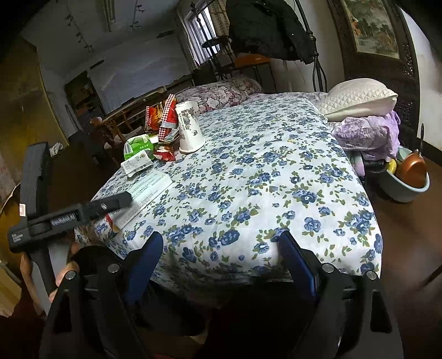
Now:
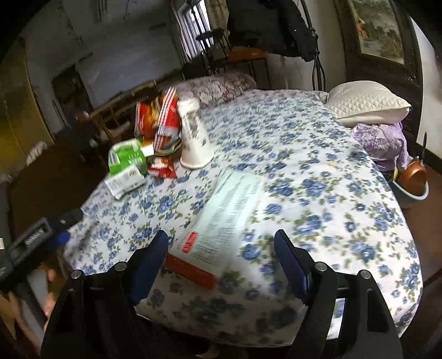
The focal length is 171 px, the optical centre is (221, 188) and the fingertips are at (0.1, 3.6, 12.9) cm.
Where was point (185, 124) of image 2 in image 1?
[180, 120]
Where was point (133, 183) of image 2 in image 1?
[143, 164]
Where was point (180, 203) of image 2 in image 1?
[175, 174]
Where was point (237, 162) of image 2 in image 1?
[219, 146]
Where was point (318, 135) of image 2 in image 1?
[290, 123]
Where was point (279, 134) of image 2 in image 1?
[258, 125]
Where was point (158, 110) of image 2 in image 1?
[161, 110]
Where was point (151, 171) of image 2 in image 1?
[156, 154]
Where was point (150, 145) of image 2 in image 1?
[156, 135]
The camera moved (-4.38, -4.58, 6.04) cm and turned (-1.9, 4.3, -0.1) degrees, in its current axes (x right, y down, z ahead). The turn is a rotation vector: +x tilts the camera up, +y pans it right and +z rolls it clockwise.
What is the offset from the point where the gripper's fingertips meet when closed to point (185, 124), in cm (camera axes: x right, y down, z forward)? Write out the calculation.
Match in image 1: (180, 120)
Lens distortion: too large to triangulate
Estimated depth ≈ 19.5 cm
Right of the camera ≈ -4.4 cm
Down from the camera ≈ -7.7 cm
Offset = (right, down, depth) − fingertips = (-4.4, -7.7, 19.5) − (0.1, 3.6, 12.9) = (-4.5, -11.3, 6.6) cm
Between the fingers? no
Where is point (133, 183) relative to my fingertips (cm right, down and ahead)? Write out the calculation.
Match in image 1: (143, 164)
Lens distortion: too large to triangulate
Estimated depth ≈ 20.8 cm
Right of the camera ≈ -11.9 cm
Down from the camera ≈ -0.6 cm
Offset = (right, down, depth) − fingertips = (-11.9, -0.6, 20.8) − (0.1, 3.6, 12.9) = (-12.0, -4.2, 7.9) cm
Between the fingers? no
